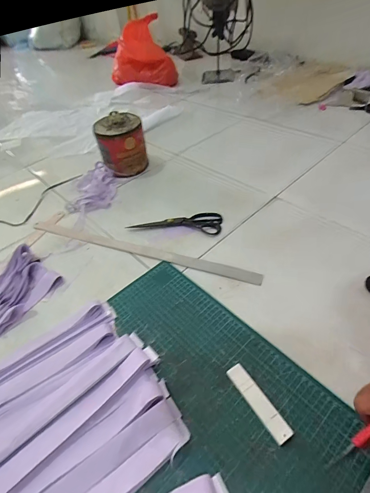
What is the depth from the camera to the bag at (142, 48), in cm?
143.7
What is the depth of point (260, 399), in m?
0.423
